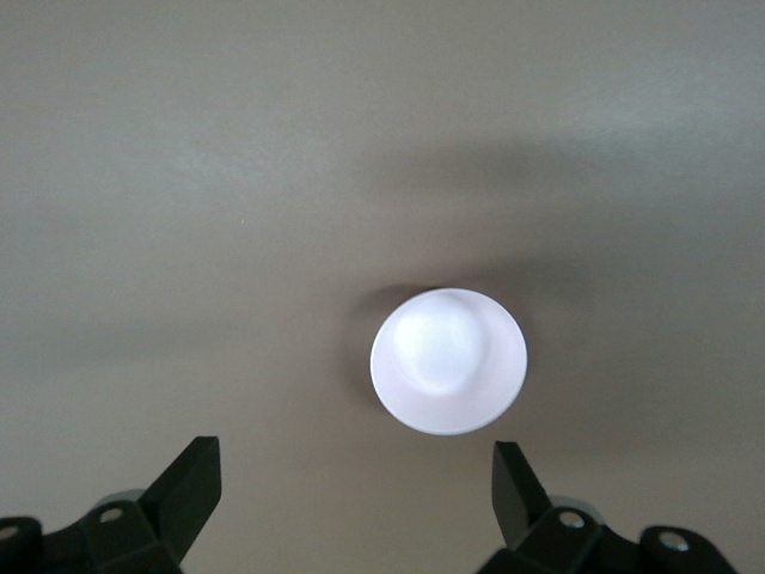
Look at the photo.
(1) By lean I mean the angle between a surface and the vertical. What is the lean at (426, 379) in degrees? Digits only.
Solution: 83
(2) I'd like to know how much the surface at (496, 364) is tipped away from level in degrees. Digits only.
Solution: 64
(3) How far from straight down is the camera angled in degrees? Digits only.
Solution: 13
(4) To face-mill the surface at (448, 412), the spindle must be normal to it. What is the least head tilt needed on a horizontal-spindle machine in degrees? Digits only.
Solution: 14
